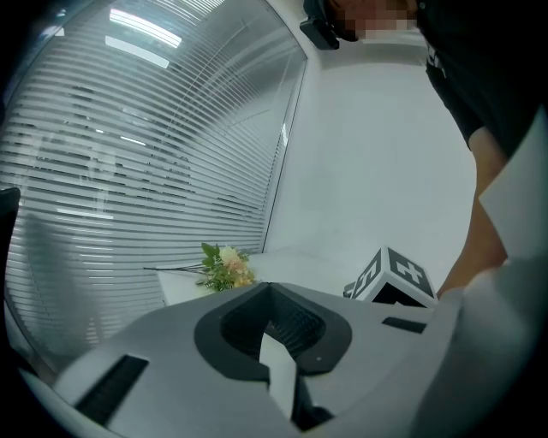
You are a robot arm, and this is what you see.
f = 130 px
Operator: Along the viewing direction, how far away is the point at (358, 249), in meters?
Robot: roughly 0.625 meters
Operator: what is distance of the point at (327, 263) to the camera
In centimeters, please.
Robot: roughly 65.3 centimeters
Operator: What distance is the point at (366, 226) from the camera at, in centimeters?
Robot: roughly 61.4 centimeters
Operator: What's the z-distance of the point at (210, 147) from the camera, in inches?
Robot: roughly 15.1 inches
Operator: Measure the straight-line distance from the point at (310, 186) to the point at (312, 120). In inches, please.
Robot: roughly 18.7 inches
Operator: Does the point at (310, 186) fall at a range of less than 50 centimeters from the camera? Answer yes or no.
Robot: no
